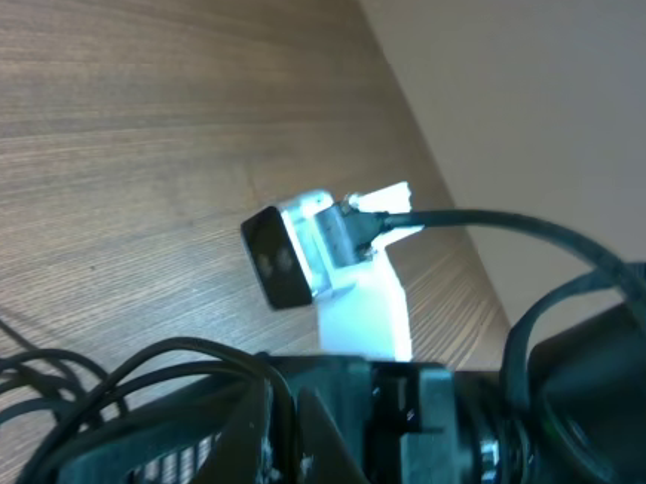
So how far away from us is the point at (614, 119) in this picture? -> approximately 70.8 cm
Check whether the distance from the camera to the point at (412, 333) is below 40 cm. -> no
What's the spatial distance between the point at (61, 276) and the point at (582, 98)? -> approximately 72.5 cm
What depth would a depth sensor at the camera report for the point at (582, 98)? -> approximately 72.3 cm
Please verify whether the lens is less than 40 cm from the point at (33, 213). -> yes
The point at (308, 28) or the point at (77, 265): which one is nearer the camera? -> the point at (77, 265)
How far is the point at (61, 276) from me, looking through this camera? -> approximately 33.5 cm
